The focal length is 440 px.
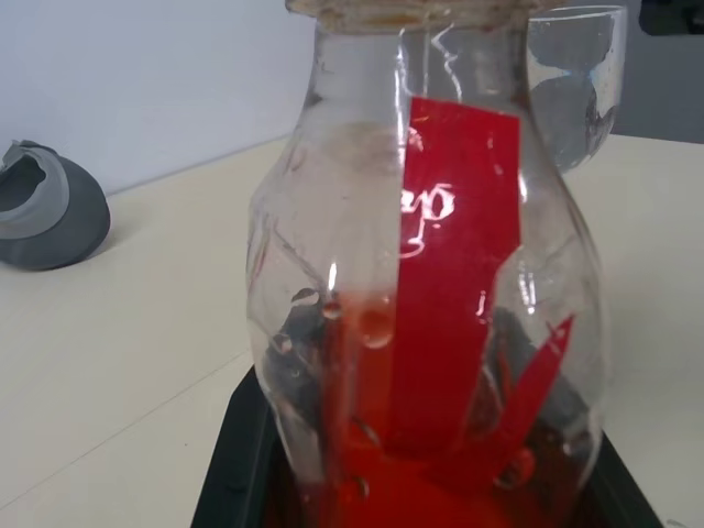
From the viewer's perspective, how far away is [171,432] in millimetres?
239

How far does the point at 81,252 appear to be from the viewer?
16.34 inches

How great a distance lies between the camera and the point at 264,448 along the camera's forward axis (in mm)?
61

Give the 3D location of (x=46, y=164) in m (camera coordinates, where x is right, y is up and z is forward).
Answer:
(-0.281, 0.094, 0.395)

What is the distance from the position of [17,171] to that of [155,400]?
32.0 centimetres

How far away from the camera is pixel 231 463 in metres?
0.062

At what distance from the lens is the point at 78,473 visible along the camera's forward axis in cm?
22.2

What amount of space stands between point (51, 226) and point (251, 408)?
0.414 metres

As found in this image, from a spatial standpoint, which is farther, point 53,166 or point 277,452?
point 53,166

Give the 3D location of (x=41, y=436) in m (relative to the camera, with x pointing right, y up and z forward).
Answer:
(-0.177, -0.097, 0.245)

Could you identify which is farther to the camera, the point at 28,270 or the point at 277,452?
the point at 28,270

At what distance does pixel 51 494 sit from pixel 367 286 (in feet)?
0.661

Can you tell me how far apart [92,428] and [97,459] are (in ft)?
0.077

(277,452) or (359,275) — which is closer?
(277,452)

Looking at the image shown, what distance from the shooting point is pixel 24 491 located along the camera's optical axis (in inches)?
8.51

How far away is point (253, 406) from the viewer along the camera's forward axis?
6.6 cm

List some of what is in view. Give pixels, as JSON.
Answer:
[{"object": "red-orange drink", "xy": [437, 486]}]

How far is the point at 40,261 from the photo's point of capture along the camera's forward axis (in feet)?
1.327
